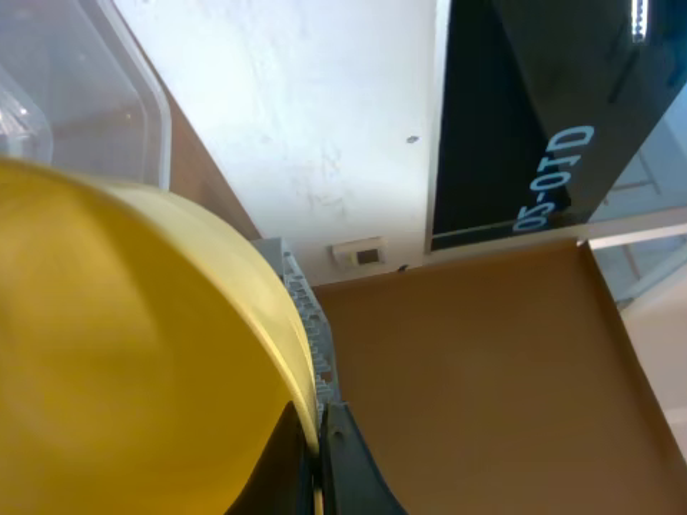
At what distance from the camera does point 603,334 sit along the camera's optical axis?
3.968ft

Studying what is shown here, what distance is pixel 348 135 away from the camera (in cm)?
76.5

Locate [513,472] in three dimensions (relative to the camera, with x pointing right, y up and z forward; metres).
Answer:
(0.394, -0.503, 1.098)

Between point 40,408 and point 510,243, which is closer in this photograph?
point 40,408

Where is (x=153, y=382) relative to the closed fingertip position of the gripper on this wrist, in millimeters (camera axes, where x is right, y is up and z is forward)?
(-51, -3, 40)

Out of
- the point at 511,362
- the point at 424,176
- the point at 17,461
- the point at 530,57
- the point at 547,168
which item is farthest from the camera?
the point at 511,362

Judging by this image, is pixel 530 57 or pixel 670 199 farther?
pixel 670 199

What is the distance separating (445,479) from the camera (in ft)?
3.611

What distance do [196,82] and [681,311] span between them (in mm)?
1872

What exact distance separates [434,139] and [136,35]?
49.6 centimetres

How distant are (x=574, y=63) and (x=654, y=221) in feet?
2.533

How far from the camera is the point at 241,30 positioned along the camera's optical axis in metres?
0.555

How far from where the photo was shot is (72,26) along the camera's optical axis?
0.864 feet

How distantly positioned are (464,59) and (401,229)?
0.487 m

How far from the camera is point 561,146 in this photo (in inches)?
36.22

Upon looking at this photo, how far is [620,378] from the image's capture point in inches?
45.75

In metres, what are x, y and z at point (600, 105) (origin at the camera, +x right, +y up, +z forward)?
(0.448, 0.267, 0.831)

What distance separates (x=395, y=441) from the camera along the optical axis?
45.04 inches

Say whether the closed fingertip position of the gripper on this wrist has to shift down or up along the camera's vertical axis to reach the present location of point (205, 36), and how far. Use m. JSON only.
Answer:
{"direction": "up", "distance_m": 0.303}

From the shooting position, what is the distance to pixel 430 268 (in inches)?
52.29

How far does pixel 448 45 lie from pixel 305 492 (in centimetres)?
67.7

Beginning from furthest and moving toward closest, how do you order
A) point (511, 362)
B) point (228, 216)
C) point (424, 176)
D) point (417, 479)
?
point (511, 362)
point (417, 479)
point (424, 176)
point (228, 216)

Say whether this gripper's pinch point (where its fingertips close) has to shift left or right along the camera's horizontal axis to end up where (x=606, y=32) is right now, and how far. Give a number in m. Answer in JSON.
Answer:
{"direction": "right", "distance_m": 0.383}

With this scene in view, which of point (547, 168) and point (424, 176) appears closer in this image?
point (424, 176)

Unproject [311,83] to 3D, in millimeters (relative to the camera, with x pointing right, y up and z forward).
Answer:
(-46, 244, 651)

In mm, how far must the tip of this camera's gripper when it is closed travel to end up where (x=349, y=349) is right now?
1173
